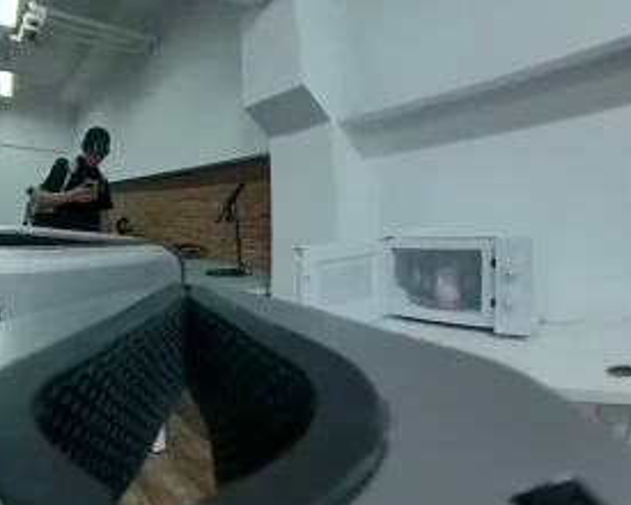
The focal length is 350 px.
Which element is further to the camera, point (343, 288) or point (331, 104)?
point (331, 104)

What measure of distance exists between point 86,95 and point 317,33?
5261mm

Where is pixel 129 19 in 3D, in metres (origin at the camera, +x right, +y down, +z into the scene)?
(-1.819, -2.307, 2.600)

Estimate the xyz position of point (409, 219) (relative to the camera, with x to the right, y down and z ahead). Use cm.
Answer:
(38.3, -12.3, 148.9)

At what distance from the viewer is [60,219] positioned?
1697 mm

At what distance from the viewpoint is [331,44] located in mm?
1404

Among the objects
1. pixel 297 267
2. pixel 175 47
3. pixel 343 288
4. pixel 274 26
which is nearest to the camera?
pixel 297 267

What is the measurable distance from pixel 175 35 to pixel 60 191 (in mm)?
1837

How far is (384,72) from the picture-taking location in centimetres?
127.6

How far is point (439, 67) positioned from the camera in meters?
1.138

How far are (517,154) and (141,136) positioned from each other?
309.9 centimetres

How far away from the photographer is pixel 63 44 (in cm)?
286.8

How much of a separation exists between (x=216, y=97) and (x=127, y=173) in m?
1.782

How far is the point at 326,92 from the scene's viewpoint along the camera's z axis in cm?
141.1

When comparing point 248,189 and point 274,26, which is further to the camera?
point 248,189

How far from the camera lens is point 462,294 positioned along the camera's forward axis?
1.084 metres

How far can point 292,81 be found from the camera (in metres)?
1.348

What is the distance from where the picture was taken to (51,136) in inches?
177.56

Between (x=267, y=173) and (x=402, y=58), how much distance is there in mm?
1082

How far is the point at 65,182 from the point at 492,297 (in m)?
2.083

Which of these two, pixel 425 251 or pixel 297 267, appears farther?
pixel 425 251

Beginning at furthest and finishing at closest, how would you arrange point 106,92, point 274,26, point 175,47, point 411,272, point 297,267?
1. point 106,92
2. point 175,47
3. point 274,26
4. point 411,272
5. point 297,267

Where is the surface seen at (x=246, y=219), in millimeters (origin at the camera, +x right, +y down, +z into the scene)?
(-425, -198, 2199)
